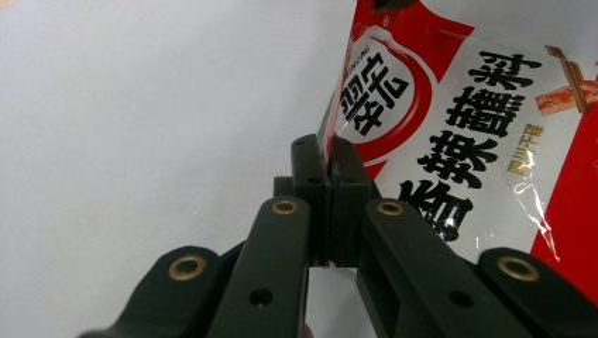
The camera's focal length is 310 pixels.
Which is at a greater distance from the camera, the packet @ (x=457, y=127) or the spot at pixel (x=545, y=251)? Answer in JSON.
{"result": "packet @ (x=457, y=127)"}
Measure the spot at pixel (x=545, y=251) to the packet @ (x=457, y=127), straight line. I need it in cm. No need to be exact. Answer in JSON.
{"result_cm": 6}
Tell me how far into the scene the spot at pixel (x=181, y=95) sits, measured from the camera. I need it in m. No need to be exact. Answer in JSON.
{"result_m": 0.18}
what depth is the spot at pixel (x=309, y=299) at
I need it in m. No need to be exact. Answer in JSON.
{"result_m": 0.12}
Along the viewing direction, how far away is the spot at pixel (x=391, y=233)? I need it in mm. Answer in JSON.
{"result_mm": 68}
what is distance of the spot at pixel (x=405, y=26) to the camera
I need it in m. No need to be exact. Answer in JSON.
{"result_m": 0.18}
